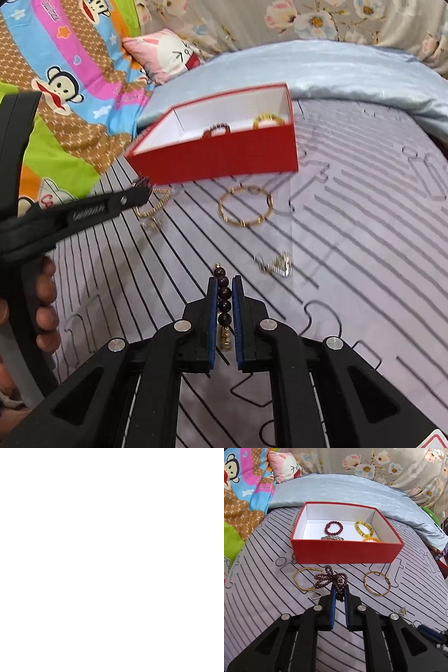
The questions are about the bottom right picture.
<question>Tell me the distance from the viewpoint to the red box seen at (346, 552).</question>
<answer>19.4 cm</answer>
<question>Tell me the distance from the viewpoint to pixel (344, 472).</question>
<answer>82.4 cm</answer>
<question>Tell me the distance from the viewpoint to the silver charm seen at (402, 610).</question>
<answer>16.5 cm</answer>
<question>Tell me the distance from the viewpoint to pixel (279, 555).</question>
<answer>21.8 cm</answer>
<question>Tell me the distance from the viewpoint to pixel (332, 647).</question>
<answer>12.1 cm</answer>
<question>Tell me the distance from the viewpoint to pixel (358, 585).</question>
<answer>19.6 cm</answer>
